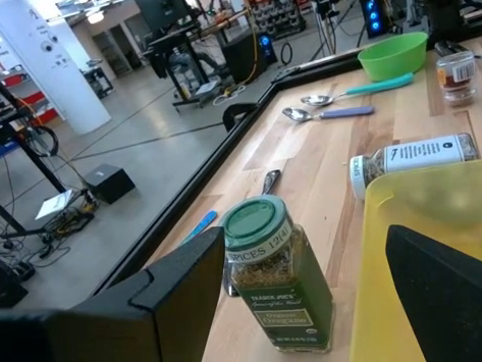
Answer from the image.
[INFO] nearer to lens (the spice jar @ (454, 65) / the green-lidded jar @ (276, 274)): The green-lidded jar.
[INFO] length estimate for the spice jar @ (454, 65): 6.2 cm.
